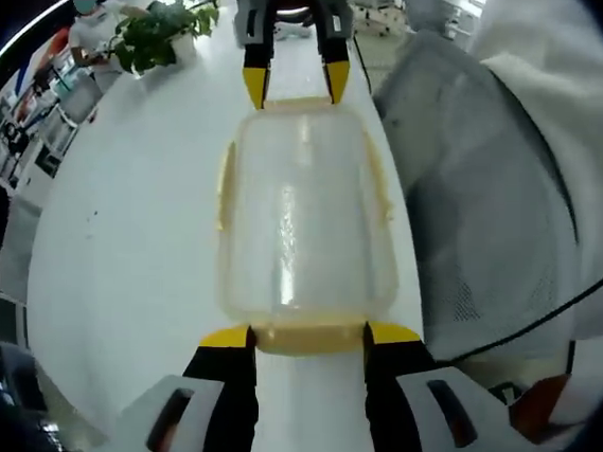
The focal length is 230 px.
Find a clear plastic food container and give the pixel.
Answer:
(303, 219)

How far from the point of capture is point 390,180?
286 mm

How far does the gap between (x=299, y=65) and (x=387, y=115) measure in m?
0.255

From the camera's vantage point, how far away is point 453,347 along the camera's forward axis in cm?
18.0

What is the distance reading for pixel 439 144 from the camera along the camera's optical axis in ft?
0.809

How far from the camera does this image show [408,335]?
0.084 m

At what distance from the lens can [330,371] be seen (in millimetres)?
209

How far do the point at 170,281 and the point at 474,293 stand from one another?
0.376 meters

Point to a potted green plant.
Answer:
[158,31]

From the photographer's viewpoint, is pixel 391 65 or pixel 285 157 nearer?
pixel 285 157

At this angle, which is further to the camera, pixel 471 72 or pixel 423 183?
pixel 423 183

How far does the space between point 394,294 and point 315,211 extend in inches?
5.49

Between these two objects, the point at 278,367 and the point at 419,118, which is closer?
the point at 278,367

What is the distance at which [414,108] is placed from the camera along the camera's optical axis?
0.279 meters

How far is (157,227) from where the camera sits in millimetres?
302

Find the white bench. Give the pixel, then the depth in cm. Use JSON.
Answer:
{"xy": [131, 240], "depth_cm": 29.9}

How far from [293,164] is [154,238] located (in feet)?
0.843

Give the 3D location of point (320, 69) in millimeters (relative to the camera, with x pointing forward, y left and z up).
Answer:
(410, -40, 347)

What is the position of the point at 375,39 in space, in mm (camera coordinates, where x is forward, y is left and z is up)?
(1769, -819, 2085)

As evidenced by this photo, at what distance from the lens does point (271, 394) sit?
204 mm
